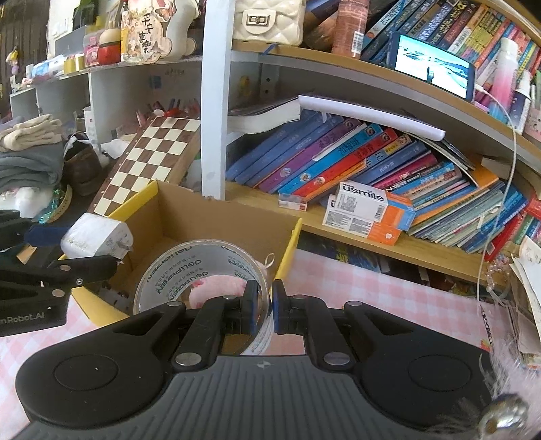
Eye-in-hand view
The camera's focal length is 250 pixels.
how far away is the spot at pixel <467, 146> from the spot at pixel <243, 215>
In mm, please. A rough figure will do. Use a full sentence.
The straight-line distance between the spot at pixel <243, 215> and the spot at pixel <467, 146> is 563mm.

Quick sanity check: the spot at pixel <268, 212> more than 200mm out from the camera?
yes

Which is further off, the spot at pixel <59, 237> or the spot at pixel <467, 146>? Use a full sentence.
Of the pair the spot at pixel <59, 237> and the spot at pixel <467, 146>, the one farther out is the spot at pixel <467, 146>.

Now determine: the spot at pixel <243, 215> or the spot at pixel <363, 220>, which is farther from the camera? Use a full sentence.
Depth comparison of the spot at pixel <243, 215> and the spot at pixel <363, 220>: the farther is the spot at pixel <363, 220>.

Need depth of the spot at pixel <152, 252> from the camera. In mm, please. A rough figure will do. Use a full sentence.
The z-distance from the camera to the spot at pixel <152, 252> is 401mm.

How far is the spot at pixel <59, 237> located from the spot at pixel <268, 212>? In mm, please. A rough figure will do. Use a full sentence.
The spot at pixel <59, 237> and the spot at pixel <268, 212> sit about 252mm from each other.

